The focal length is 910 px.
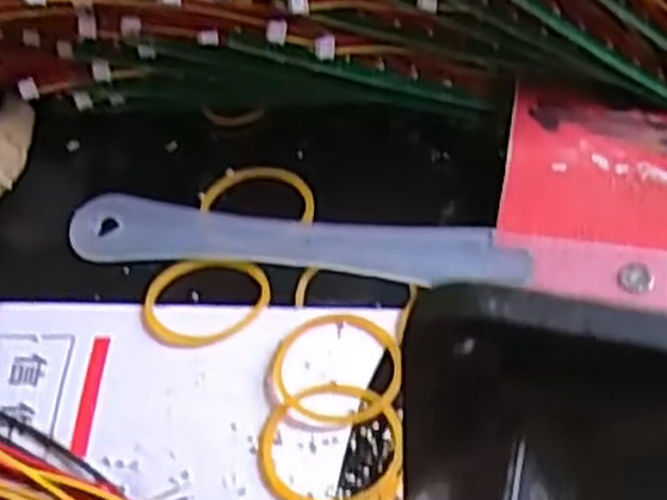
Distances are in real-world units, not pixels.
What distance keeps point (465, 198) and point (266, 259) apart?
56 millimetres

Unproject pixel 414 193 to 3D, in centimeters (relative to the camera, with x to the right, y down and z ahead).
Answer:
(2.2, -1.5, 24.7)

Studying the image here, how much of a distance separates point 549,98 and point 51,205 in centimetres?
14.1

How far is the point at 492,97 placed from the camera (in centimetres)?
25.6

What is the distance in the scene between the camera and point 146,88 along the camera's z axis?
0.890ft

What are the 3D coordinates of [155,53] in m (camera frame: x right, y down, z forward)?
(-0.048, -0.054, 0.250)

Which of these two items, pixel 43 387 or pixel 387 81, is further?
pixel 387 81

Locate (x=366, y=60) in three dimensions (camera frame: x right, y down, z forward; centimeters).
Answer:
(0.9, -5.2, 25.1)

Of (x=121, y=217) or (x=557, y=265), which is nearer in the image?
(x=557, y=265)

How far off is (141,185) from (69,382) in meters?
0.065

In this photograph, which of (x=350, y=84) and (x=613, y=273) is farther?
(x=350, y=84)

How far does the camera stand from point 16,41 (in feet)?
0.844

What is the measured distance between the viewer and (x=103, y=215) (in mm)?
247

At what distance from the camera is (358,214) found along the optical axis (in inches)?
9.62

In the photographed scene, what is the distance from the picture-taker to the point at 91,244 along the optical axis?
242mm

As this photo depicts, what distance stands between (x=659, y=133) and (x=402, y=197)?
0.237 feet

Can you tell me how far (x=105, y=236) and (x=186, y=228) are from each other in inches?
0.84

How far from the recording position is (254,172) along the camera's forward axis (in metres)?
0.255

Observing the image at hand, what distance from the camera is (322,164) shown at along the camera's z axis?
255mm

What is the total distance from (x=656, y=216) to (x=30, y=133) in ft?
0.569

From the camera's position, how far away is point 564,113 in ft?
0.807
